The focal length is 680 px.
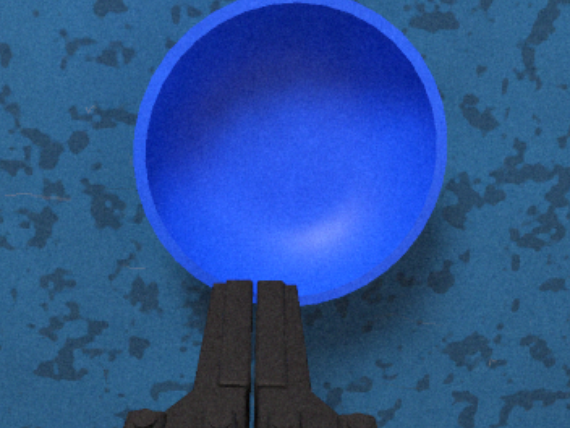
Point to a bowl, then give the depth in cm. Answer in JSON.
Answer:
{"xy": [290, 145], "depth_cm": 19.7}

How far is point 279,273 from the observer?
0.640ft

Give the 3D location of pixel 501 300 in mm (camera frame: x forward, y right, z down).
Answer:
(225, 72, 29)

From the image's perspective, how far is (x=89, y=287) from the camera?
0.666ft

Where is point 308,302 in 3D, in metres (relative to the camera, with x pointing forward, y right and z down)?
(0.188, 0.007, 0.025)

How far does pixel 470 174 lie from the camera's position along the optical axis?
0.695 feet

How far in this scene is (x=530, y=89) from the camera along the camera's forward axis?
0.208 meters

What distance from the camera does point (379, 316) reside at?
220 mm

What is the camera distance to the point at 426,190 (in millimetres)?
186

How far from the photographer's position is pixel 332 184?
202 mm

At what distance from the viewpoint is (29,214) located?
0.195m
